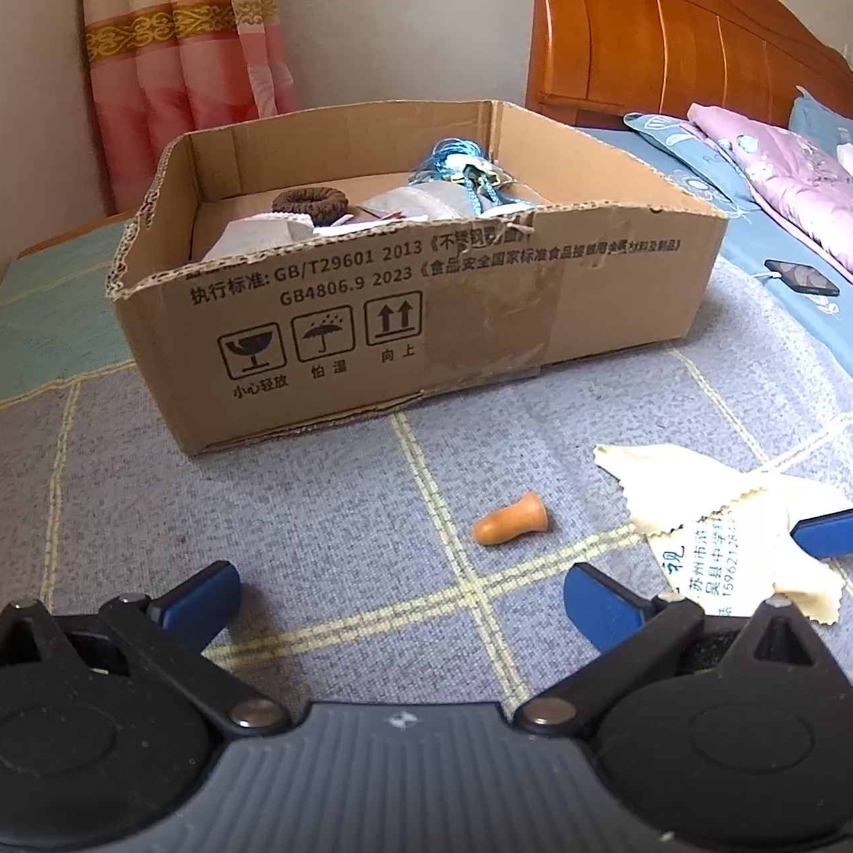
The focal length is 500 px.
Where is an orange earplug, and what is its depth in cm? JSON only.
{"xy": [525, 517], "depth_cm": 15.4}
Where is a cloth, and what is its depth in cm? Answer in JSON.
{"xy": [717, 526], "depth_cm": 14.2}
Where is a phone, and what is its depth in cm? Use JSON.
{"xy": [803, 278], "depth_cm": 53.8}
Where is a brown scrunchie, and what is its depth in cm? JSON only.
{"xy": [324, 203], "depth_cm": 26.7}
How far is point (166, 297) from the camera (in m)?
0.126
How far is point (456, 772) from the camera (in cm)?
4.5
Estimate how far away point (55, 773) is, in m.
0.038
